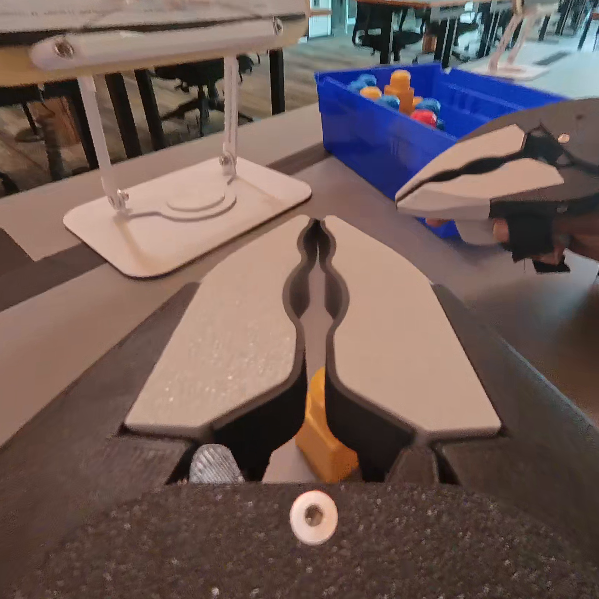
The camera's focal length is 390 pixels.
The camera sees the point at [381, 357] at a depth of 8 centimeters.
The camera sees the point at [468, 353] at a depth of 8 centimeters.
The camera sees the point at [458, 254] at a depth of 35 centimeters.
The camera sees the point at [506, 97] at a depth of 45 centimeters.
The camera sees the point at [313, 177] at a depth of 47 centimeters.
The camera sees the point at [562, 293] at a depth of 31 centimeters.
